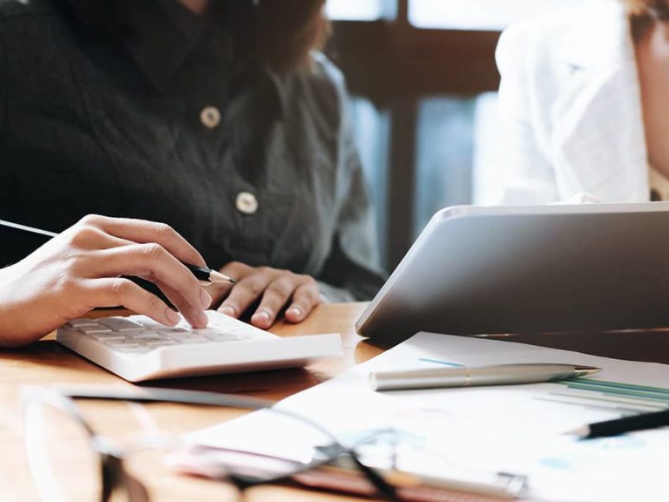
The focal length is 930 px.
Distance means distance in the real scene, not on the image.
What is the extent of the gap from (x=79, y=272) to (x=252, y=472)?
0.31 metres

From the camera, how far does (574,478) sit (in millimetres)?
445

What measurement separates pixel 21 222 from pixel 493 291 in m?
0.65

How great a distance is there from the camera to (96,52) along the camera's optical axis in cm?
119

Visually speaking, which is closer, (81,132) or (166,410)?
(166,410)

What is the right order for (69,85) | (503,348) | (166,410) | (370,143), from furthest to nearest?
(370,143), (69,85), (503,348), (166,410)

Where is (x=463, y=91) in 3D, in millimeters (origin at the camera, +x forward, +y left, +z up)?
(2400, -335, 414)

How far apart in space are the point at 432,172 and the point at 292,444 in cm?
199

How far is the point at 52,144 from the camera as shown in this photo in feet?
3.73

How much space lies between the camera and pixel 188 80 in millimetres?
1264

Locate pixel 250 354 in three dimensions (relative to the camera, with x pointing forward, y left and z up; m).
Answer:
(0.64, 0.06, -0.07)

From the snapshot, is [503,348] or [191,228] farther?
[191,228]

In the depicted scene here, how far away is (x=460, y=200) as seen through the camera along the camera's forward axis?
2478 mm

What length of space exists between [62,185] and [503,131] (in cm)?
84

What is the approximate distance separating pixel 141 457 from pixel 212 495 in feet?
0.19

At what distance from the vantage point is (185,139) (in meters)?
1.24

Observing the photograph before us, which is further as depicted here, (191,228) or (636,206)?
(191,228)

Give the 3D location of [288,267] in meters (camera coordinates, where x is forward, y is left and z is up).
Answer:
(1.32, 0.06, -0.02)

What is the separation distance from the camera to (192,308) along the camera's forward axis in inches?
28.4

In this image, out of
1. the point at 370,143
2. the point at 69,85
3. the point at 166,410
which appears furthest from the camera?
the point at 370,143

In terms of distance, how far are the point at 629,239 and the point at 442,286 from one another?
0.15m

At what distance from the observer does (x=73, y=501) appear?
423 millimetres

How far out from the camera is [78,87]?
3.82 feet
